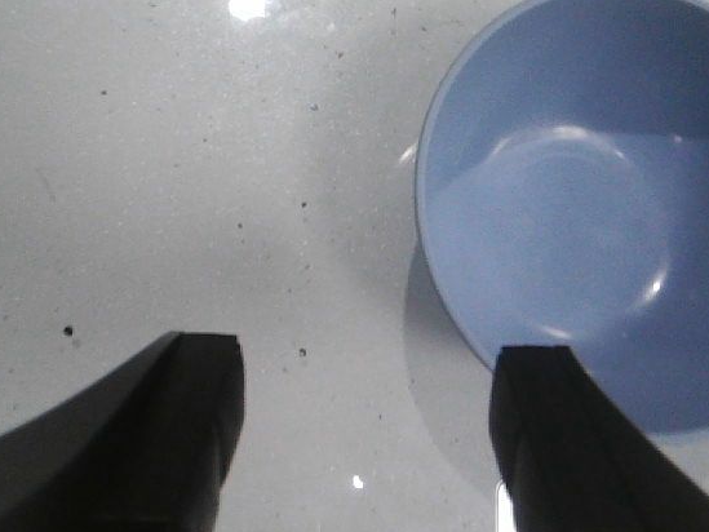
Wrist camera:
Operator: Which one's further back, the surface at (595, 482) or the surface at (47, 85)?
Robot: the surface at (47, 85)
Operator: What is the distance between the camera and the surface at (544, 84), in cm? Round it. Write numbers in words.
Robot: twenty-two centimetres
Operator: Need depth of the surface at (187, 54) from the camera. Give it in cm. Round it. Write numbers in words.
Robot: twenty-four centimetres
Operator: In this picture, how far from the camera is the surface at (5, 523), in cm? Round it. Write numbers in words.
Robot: six centimetres
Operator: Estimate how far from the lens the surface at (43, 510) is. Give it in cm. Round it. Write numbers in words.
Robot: seven centimetres
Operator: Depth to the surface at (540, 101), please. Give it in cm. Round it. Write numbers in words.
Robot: twenty-three centimetres
